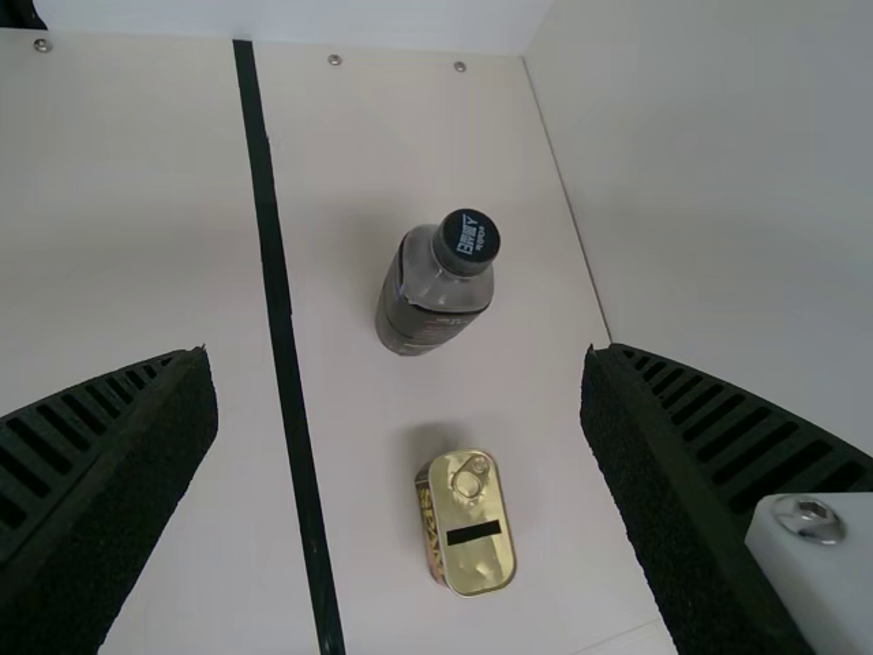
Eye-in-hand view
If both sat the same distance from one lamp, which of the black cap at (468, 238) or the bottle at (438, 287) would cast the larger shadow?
the bottle
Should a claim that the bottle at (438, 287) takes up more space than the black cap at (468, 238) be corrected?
no
